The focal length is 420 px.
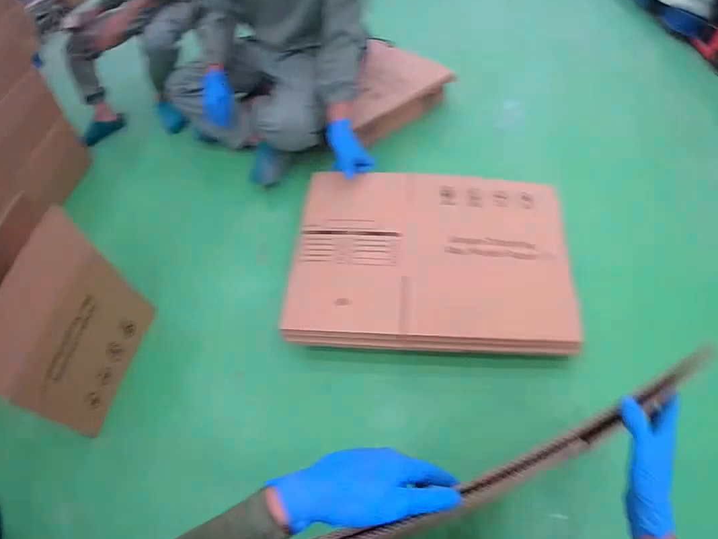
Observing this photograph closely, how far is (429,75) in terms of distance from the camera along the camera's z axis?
1.170m

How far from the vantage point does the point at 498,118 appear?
3.901 feet

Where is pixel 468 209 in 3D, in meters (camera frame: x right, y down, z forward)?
(0.245, -0.139, 0.910)

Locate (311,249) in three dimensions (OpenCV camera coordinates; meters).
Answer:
(-0.101, -0.043, 0.875)

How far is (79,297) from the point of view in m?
0.704

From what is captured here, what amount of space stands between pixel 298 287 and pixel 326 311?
86mm

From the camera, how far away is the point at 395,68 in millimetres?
1163

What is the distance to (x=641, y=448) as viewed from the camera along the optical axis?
1.047 ft

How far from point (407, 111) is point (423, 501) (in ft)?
3.599

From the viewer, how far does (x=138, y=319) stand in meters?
0.874

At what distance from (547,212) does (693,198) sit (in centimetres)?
95.8

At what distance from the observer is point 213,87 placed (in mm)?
1069

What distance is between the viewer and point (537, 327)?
2.483 ft

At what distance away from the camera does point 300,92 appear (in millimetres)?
980

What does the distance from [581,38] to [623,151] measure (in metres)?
0.464

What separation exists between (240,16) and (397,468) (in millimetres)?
1143

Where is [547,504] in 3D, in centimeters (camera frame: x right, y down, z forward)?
(36.5, 46.0, 65.9)

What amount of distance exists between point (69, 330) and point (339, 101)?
776 millimetres
